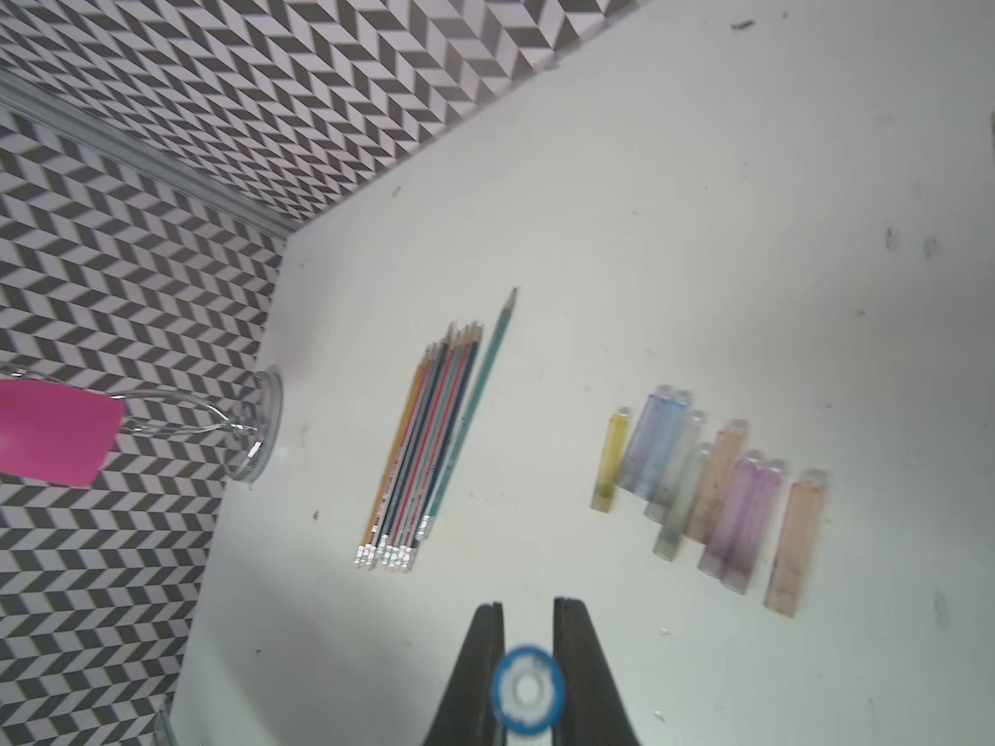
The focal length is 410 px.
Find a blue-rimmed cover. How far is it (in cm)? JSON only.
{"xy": [526, 691], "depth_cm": 6.7}
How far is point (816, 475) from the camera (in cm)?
16.7
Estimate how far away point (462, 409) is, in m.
0.314
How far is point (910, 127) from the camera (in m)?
0.176
